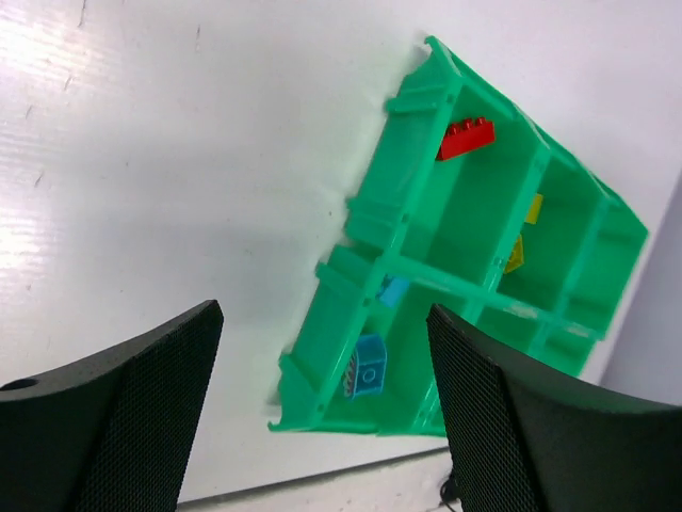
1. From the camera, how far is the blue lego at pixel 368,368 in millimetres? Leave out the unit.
381
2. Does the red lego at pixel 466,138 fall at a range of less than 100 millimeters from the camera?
no
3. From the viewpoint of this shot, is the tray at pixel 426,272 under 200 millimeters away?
no
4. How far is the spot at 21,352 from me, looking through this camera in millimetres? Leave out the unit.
276
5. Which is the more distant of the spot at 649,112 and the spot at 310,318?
spot at 649,112
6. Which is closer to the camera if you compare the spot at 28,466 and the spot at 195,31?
spot at 28,466
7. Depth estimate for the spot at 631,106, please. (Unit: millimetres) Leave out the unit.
521
